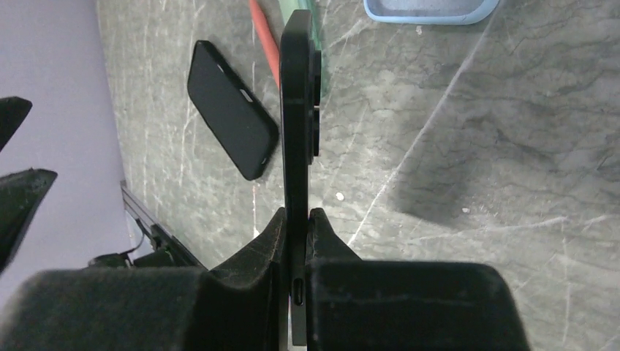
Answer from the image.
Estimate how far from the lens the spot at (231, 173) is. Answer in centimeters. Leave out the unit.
37.1
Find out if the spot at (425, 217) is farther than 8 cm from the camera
yes
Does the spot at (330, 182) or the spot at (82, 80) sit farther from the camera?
spot at (82, 80)
